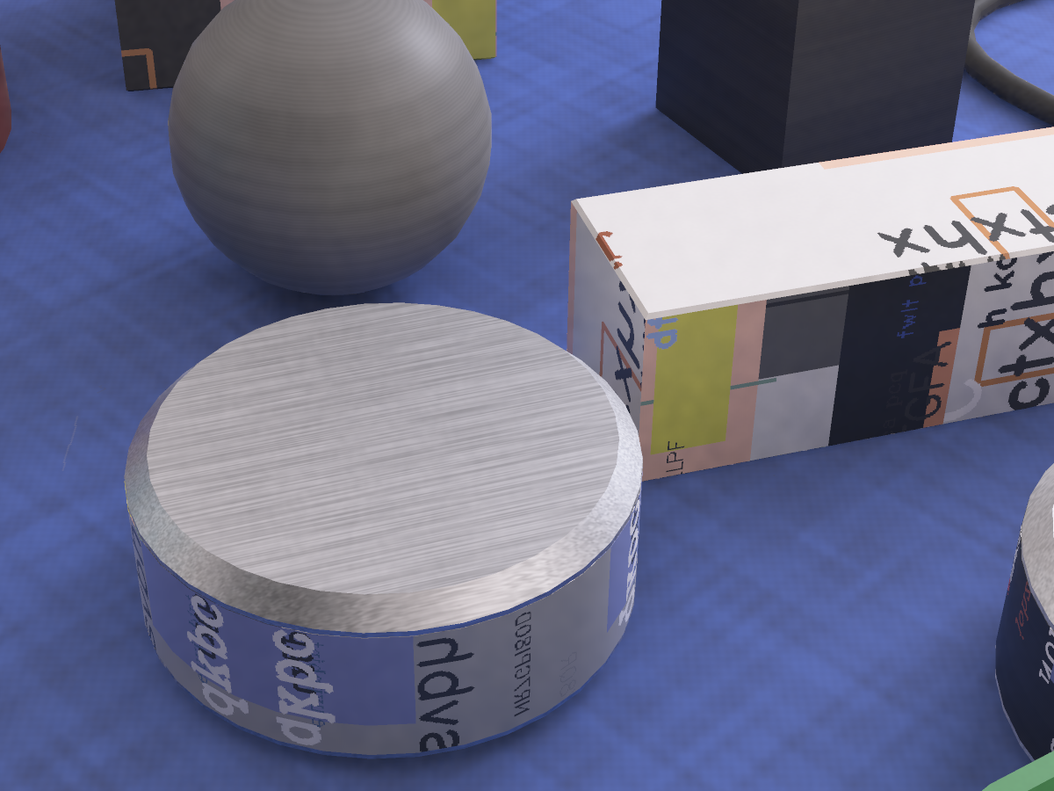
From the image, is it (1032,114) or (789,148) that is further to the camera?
(1032,114)

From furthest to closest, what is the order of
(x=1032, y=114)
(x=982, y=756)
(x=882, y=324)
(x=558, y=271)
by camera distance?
(x=1032, y=114)
(x=558, y=271)
(x=882, y=324)
(x=982, y=756)

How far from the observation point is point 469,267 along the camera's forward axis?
417 millimetres

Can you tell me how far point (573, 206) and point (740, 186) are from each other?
3.3 cm

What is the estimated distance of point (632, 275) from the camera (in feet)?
1.130

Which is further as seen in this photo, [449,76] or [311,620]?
[449,76]

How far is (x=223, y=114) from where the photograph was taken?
367 millimetres

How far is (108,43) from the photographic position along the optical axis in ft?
1.645

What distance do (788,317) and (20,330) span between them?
161mm

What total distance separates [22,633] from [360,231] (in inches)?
4.01

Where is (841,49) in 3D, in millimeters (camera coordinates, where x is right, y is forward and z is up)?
(70, 424, 77)

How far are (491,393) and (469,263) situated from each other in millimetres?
101

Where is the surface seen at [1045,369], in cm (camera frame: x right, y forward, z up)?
(10.1, 37.2, 0.5)

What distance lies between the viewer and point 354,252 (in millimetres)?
376

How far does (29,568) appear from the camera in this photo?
13.27 inches

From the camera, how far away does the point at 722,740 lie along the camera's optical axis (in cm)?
30.6

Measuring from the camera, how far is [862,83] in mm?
433

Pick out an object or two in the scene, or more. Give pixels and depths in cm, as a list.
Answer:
- can (386,529): 29.3 cm
